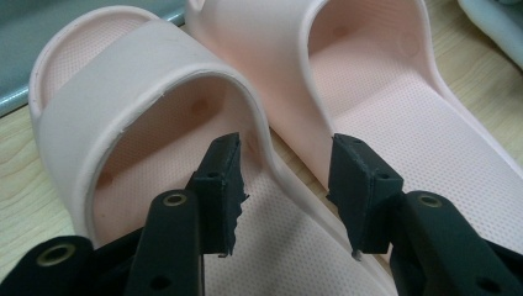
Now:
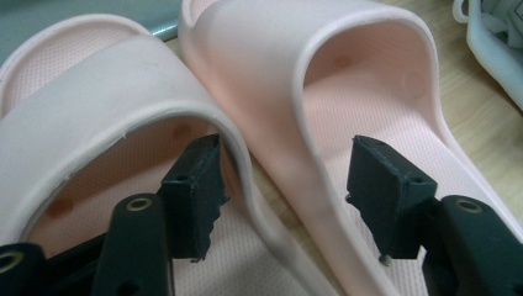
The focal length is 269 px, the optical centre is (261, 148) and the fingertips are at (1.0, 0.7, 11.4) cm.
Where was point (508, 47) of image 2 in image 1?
[498, 3]
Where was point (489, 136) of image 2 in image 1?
[485, 89]
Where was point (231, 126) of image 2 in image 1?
[249, 88]
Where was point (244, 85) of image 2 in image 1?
[254, 56]
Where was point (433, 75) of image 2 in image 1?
[425, 32]
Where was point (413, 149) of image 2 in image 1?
[413, 104]
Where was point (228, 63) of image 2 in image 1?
[238, 38]
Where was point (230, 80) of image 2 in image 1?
[240, 54]
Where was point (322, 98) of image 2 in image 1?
[325, 65]
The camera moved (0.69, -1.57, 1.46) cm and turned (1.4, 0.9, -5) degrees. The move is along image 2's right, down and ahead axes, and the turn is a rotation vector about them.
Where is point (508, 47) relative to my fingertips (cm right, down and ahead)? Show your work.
Match in image 1: (498, 3)
Lens distortion: small
With the camera's turn undone = (498, 3) rotated by (-1.4, -0.9, 5) degrees = (499, 34)
Parallax in y = 34 - 47 = -13 px
Pixels from centre = 34 - 148 = -114 px
Depth = (focal length * move down - pixels from centre * move ahead) / parallax = (269 * (-1.57) - (-114) * 1.46) / (-13) = (-422.33 - (-166.44)) / (-13) = -255.89 / (-13) = 19.7 cm
Right of the camera ≈ 18.3 cm
Down from the camera ≈ -7.5 cm
Offset = (right, down, depth) - fingertips = (18.3, -7.5, 19.7) - (1.0, 0.7, 11.4) = (17.3, -8.2, 8.3) cm
Between the fingers? no
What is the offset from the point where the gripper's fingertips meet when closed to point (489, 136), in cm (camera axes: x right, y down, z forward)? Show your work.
Match in image 1: (485, 89)
Lens distortion: small
With the camera's turn undone = (485, 89) rotated by (-1.4, -0.9, 5) degrees = (481, 116)
Parallax in y = 116 - 136 = -20 px
Pixels from centre = 116 - 148 = -32 px
Depth = (focal length * move down - pixels from centre * move ahead) / parallax = (269 * (-1.57) - (-32) * 1.46) / (-20) = (-422.33 - (-46.72)) / (-20) = -375.61 / (-20) = 18.8 cm
Right of the camera ≈ 16.1 cm
Down from the camera ≈ -0.9 cm
Offset = (right, down, depth) - fingertips = (16.1, -0.9, 18.8) - (1.0, 0.7, 11.4) = (15.1, -1.6, 7.4) cm
Between the fingers? no
